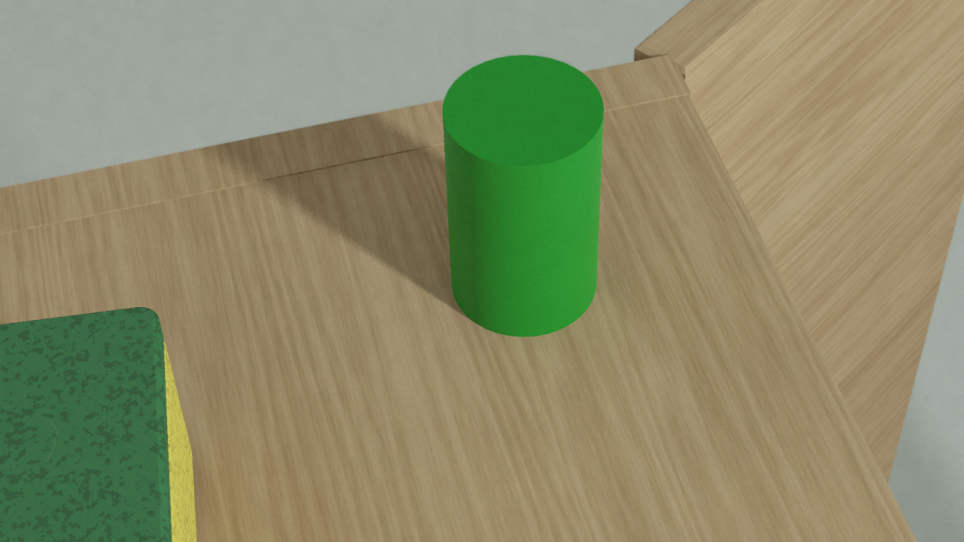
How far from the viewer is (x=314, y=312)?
343mm

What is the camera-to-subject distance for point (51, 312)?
0.344m

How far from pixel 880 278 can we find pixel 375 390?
290mm

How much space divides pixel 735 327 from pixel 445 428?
60mm

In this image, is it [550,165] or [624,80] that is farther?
[624,80]

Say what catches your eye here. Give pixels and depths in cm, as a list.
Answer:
- cylinder (523, 193): 30.8 cm

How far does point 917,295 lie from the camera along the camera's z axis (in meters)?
0.624

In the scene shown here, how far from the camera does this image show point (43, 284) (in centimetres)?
34.9

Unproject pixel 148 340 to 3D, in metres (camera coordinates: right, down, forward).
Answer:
(-0.054, 0.011, 0.287)

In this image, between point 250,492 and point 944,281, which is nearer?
point 250,492

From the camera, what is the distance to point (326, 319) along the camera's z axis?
34.1 centimetres

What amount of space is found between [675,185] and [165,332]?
10.7 cm

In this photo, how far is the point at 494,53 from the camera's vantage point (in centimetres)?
220.9

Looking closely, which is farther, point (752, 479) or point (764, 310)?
point (764, 310)

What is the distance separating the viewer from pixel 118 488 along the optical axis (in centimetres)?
26.8

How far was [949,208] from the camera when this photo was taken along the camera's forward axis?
1.969ft

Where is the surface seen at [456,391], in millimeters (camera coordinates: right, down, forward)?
(-5, 22, 329)

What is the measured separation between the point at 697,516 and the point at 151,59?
1981mm
